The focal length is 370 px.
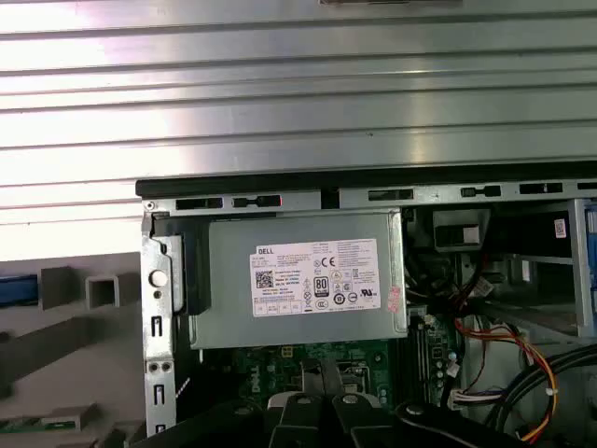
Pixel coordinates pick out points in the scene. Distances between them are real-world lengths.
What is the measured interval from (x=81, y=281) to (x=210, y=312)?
0.735 feet

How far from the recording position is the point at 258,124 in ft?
1.263

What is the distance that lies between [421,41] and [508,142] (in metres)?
0.143

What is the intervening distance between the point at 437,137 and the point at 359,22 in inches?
5.84

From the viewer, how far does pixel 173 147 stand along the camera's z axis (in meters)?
0.382

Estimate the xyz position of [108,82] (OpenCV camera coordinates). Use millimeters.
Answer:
(-199, -153, 382)

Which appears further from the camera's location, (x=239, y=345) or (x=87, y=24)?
(x=87, y=24)

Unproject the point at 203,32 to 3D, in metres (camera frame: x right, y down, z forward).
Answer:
(-0.100, -0.207, 0.386)

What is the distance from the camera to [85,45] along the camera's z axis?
38.3cm

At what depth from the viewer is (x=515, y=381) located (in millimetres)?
302

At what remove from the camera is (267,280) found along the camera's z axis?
22.2cm

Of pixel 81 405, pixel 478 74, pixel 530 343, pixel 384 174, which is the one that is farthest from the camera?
pixel 478 74

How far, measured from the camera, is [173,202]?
0.213 metres

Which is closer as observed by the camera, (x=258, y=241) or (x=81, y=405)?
(x=258, y=241)

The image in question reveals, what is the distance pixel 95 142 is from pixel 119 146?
0.026m

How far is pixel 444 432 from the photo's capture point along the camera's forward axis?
87mm

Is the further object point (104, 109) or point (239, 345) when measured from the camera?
point (104, 109)

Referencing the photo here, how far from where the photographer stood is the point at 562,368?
0.284 m

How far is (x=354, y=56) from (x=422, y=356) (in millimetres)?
314

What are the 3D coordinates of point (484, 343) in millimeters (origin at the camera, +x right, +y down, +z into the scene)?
(178, 109, 350)

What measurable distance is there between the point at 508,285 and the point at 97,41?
0.495 metres

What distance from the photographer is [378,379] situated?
359 mm

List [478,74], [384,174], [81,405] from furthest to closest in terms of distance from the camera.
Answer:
[478,74], [81,405], [384,174]
